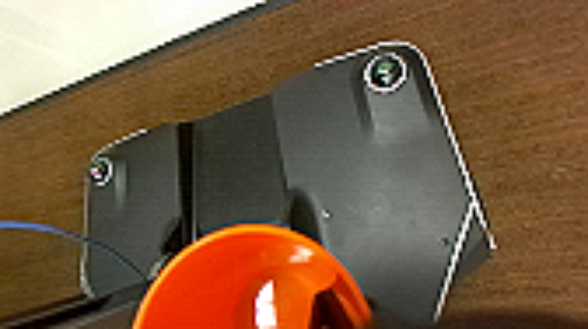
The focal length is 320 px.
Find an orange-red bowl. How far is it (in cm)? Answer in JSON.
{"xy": [236, 281], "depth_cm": 13.4}
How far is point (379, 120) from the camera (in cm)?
43.6
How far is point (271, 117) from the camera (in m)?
0.549
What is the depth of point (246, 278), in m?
0.136
